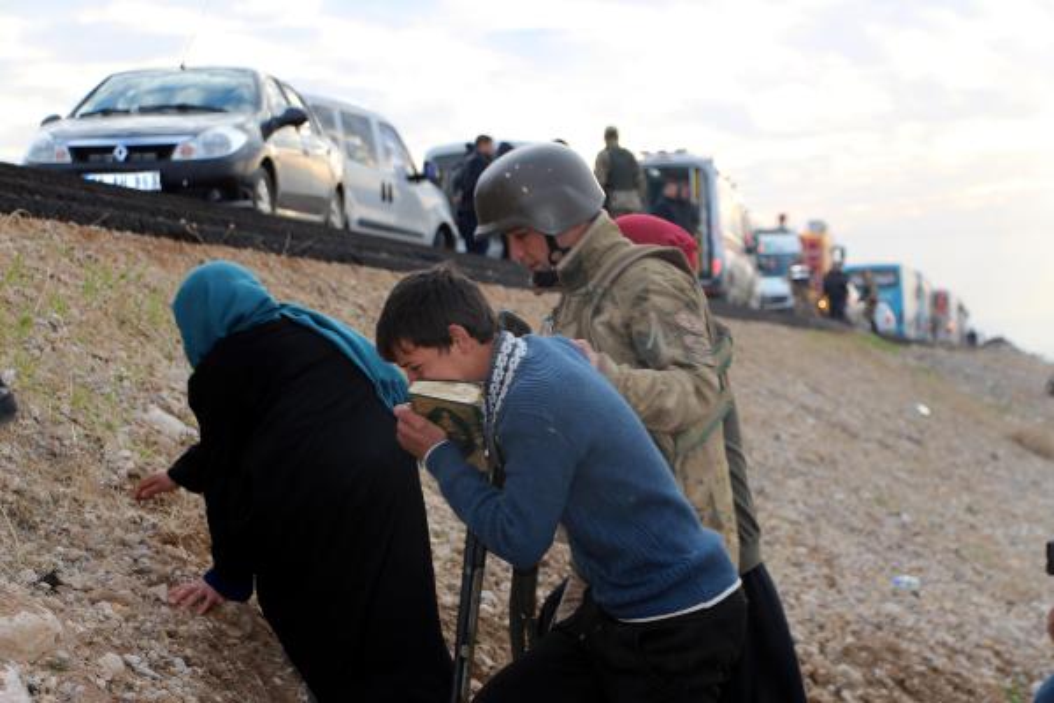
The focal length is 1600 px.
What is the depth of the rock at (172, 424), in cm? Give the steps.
Opposite edges: (147, 407), (195, 435)
Actual size ~ 24.5 cm
Apparent size = sqrt((195 - 147)**2 + (435 - 407)**2) = 56 px
Depth = focal length * actual size / apparent size = 1600 * 24.5 / 56 = 700.0 cm
